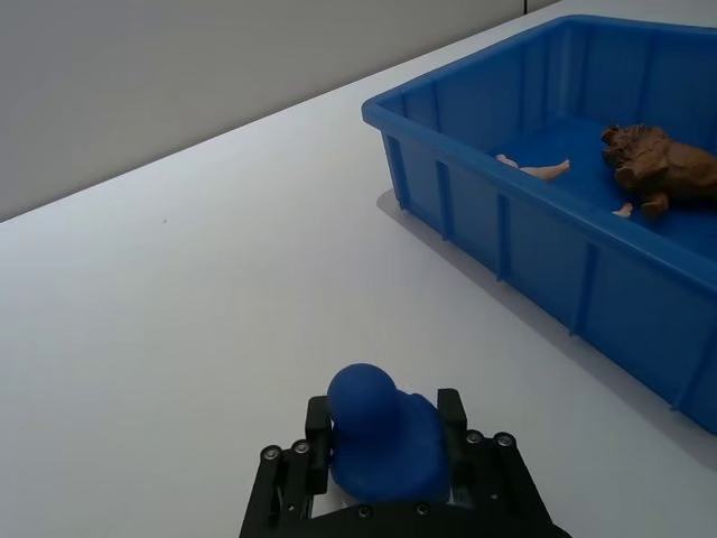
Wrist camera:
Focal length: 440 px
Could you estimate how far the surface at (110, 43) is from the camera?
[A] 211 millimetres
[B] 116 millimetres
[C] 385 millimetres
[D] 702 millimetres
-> C
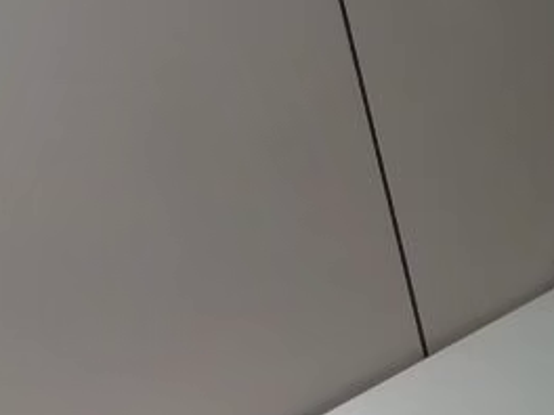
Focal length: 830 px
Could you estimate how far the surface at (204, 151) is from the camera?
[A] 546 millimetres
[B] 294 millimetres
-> A
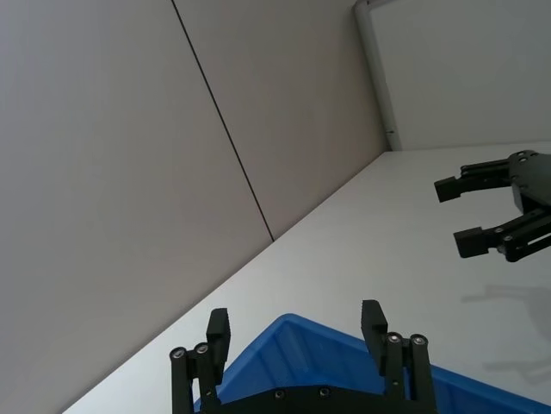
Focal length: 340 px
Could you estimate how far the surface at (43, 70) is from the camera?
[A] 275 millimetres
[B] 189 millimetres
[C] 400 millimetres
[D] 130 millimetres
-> C
